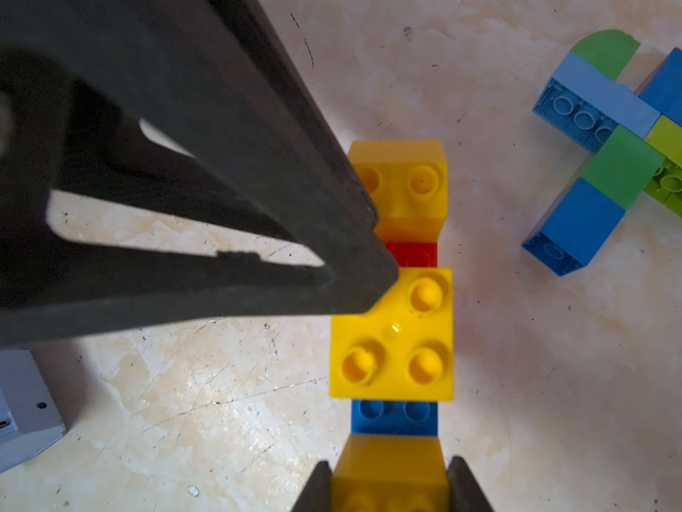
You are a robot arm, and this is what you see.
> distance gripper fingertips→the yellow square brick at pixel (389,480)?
Distance is 0.9 centimeters.
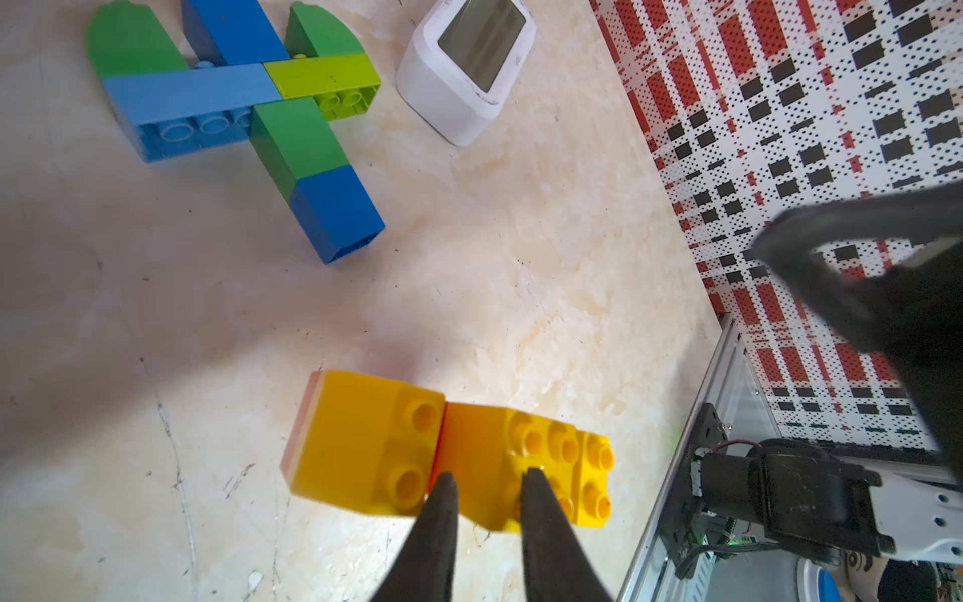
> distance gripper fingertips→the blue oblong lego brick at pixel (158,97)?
Distance is 20.2 centimeters.
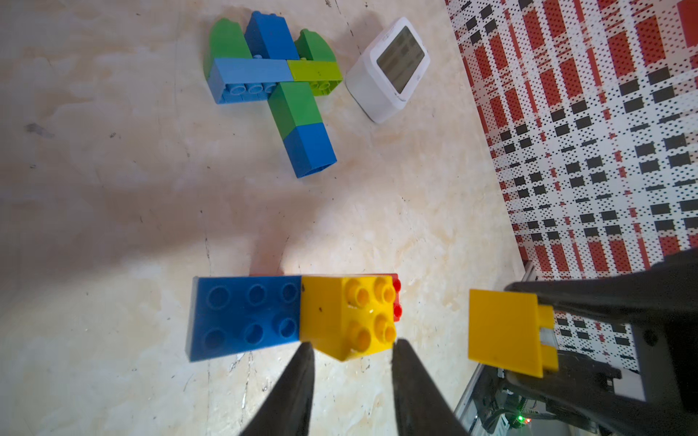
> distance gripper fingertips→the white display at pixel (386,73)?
Distance is 29.1 centimeters.
